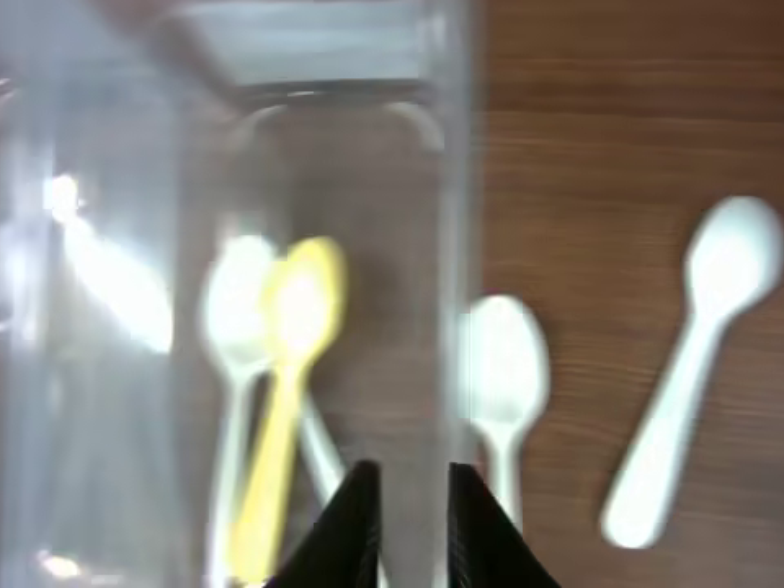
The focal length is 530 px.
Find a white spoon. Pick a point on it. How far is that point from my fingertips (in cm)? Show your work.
Where the fingertips would meet: at (412, 486), depth ≈ 9.5 cm
White spoon: at (735, 255), depth ≈ 22.9 cm
Forward = object depth − fingertip depth = 22.9 − 9.5 = 13.4 cm
Right of the fingertips ≈ 14.0 cm
Down from the fingertips ≈ -5.1 cm
Distance = √(forward² + right² + down²) = √(13.4² + 14.0² + (-5.1)²) = 20.0 cm
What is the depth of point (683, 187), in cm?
23.5
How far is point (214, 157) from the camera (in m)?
0.261
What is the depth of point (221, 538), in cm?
25.1
